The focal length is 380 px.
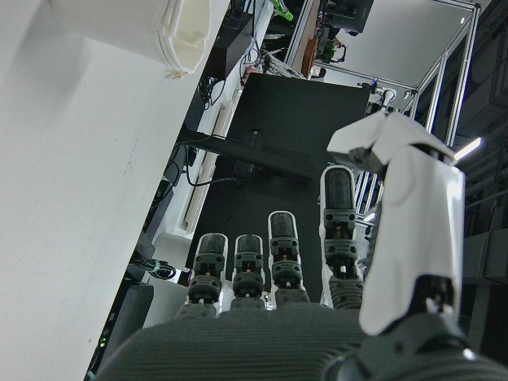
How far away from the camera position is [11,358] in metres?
0.397

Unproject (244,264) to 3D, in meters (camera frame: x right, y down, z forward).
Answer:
(-0.006, 0.045, 0.230)

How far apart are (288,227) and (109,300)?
0.449m

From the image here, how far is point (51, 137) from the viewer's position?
364 millimetres

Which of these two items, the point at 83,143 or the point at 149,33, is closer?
the point at 149,33

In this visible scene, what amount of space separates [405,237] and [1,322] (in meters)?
0.409

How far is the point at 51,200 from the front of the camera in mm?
388

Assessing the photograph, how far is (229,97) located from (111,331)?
2.649 ft

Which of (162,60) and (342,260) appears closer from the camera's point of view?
(342,260)

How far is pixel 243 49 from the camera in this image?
0.977m

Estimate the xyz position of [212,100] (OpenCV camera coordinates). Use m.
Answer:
(-0.115, -0.248, 1.045)

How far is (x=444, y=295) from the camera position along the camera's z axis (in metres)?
0.087

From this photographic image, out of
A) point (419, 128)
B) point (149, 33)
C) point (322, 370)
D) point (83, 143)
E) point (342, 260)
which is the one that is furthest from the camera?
point (83, 143)

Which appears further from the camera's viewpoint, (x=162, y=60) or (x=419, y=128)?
(x=162, y=60)

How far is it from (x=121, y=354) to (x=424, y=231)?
0.272ft

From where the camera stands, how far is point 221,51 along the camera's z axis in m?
0.844

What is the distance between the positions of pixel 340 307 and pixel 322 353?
0.311 ft

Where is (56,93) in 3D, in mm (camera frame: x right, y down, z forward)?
(-184, -90, 352)

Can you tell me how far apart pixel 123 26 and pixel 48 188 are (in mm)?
182

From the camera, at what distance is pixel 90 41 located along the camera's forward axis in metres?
0.379

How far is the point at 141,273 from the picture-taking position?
2.691ft

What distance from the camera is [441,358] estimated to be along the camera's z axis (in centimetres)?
7.6

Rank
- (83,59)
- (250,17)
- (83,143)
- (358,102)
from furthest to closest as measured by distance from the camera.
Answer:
(250,17) → (358,102) → (83,143) → (83,59)
